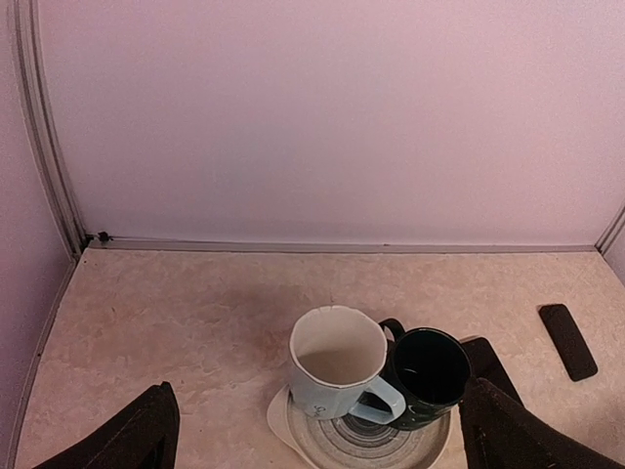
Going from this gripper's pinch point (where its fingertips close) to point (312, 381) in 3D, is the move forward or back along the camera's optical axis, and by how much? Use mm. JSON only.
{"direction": "forward", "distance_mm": 158}

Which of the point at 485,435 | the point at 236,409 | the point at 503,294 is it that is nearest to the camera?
the point at 485,435

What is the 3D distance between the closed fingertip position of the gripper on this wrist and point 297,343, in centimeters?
20.5

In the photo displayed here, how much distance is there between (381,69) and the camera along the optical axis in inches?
15.59

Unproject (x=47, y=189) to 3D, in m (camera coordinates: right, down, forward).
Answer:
(-0.397, -0.069, 0.406)

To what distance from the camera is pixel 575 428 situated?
32.7cm

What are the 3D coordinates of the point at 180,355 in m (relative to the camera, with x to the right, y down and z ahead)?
(-0.158, 0.143, 0.374)

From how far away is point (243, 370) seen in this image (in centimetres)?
37.2

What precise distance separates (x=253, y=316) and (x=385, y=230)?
27.2 cm

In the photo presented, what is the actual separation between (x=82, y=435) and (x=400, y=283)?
47.3 centimetres

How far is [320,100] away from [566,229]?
2.078ft

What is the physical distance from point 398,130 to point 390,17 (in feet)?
0.52

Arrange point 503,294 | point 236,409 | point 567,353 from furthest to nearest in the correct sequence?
1. point 503,294
2. point 567,353
3. point 236,409

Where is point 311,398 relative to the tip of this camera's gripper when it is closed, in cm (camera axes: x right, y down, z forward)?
(-0.3, 8.9, 17.9)

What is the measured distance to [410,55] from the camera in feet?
1.26

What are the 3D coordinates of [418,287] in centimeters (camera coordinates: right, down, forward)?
(16.1, 8.0, 50.7)

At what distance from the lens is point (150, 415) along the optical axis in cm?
7.9

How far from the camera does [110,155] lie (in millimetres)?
428

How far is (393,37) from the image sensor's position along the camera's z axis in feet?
1.21

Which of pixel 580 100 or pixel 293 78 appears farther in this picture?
pixel 580 100

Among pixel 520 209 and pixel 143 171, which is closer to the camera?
pixel 143 171

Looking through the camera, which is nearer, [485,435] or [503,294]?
[485,435]

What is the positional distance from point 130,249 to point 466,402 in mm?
538

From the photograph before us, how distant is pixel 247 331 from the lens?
0.41m

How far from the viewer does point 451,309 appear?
48.1cm

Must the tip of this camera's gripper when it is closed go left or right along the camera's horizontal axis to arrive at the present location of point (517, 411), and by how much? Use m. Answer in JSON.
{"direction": "right", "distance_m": 0.049}

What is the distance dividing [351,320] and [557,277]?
521mm
